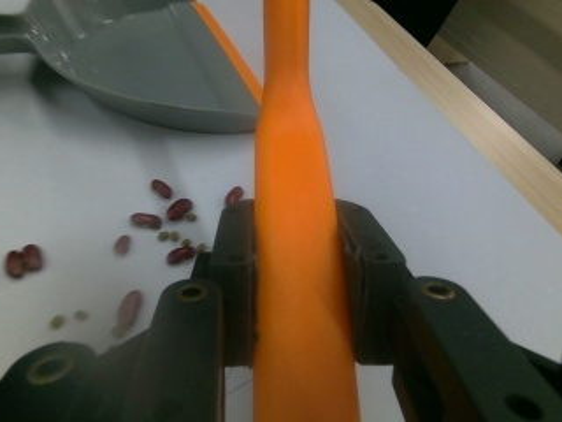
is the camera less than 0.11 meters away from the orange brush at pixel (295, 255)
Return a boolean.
true
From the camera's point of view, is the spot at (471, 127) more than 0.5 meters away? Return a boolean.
false
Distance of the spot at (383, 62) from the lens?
0.365 meters
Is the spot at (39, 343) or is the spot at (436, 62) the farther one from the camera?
the spot at (436, 62)
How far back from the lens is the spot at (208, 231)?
0.205 meters
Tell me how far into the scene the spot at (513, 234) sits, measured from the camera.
0.258 meters
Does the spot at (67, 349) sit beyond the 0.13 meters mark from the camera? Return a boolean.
false
